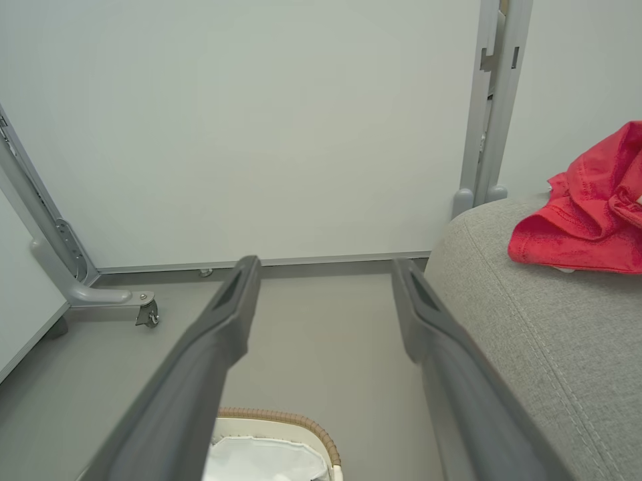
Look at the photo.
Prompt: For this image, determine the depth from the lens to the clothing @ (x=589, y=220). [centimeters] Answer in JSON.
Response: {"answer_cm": 28.5}

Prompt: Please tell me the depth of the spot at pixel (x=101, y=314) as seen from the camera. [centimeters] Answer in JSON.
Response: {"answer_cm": 85.3}

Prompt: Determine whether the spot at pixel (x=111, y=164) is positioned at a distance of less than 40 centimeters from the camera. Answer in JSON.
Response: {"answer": false}

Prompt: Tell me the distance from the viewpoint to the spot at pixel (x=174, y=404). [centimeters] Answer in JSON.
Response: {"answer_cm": 6.1}

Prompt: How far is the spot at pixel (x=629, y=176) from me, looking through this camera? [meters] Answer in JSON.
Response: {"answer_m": 0.279}

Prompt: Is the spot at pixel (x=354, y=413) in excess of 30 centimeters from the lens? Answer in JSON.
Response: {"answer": true}

